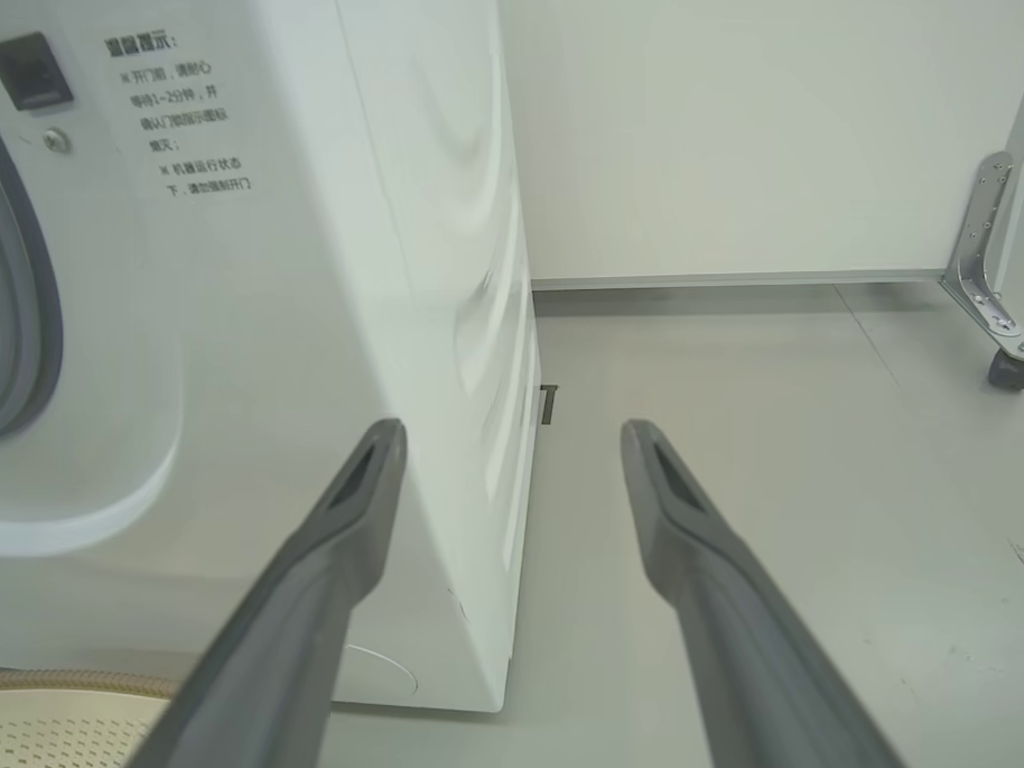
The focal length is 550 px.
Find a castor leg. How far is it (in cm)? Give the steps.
Position in the image: (1007, 339)
Opposite edges: (972, 186), (1005, 389)
Size in the image = √((1005 − 972)² + (389 − 186)²) = 206 px
Actual size ≈ 24.6 cm
Depth = focal length × actual size ÷ size in the image = 550 × 24.6 ÷ 206 = 65.7 cm
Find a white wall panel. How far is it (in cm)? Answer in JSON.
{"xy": [727, 129], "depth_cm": 64.2}
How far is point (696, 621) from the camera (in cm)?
7.2
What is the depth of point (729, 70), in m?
0.603
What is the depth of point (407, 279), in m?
0.231
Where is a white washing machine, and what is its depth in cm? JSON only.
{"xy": [314, 318], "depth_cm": 19.2}
